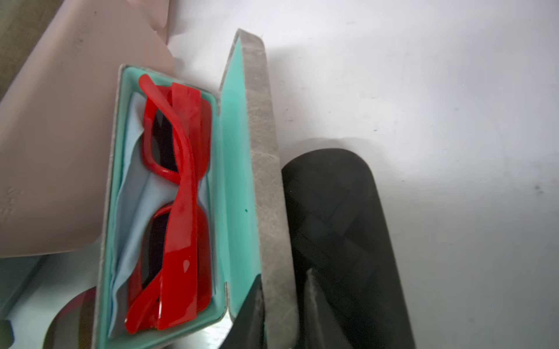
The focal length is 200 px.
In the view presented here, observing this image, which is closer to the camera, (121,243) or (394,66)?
(121,243)

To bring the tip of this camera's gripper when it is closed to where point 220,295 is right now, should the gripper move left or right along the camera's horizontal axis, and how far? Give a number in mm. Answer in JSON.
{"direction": "left", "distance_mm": 37}

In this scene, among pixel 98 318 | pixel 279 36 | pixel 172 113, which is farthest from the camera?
pixel 279 36

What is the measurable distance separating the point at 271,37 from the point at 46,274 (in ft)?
0.92

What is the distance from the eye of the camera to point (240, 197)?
0.10 metres

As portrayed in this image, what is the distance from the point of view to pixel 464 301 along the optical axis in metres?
0.12

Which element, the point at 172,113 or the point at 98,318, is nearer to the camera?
the point at 98,318

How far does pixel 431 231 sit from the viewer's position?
0.416ft

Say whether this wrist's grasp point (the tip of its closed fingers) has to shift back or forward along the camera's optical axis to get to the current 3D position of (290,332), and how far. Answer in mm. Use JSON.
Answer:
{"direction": "back", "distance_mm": 20}

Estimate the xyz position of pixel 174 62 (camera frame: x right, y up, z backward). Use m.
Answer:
(-0.102, 0.100, -0.190)

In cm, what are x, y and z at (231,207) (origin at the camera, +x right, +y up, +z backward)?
(-2.9, -1.9, -11.8)

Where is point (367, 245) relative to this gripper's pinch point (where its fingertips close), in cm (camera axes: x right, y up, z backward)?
(4.5, 1.6, -0.5)

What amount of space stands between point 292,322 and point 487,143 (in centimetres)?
16.4

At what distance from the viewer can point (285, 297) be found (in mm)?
78

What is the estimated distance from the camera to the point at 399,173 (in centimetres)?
13.7

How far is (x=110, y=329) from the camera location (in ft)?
0.32

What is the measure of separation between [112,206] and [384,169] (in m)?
0.17

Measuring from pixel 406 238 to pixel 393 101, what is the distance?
0.309 feet

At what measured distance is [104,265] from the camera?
3.94 inches

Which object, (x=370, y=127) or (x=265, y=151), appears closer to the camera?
(x=265, y=151)

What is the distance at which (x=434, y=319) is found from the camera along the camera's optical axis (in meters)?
0.12

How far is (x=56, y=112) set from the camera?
0.379 feet

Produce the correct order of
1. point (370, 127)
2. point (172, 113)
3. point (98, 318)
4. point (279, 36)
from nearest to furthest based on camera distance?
point (98, 318)
point (172, 113)
point (370, 127)
point (279, 36)

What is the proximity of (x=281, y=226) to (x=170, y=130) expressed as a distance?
0.10 m

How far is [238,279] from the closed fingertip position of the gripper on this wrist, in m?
0.02

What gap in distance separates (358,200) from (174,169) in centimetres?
11.5

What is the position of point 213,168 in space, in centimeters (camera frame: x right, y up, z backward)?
(-4.7, 0.4, -14.2)
